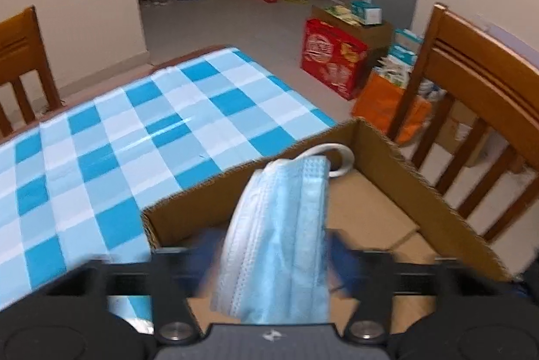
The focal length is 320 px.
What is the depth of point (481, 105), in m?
0.519
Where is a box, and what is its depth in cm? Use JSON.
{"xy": [334, 57], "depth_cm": 169.1}
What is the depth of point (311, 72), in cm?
189.8
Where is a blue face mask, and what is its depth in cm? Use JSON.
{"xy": [271, 279], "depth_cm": 12.1}
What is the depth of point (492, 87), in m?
0.491
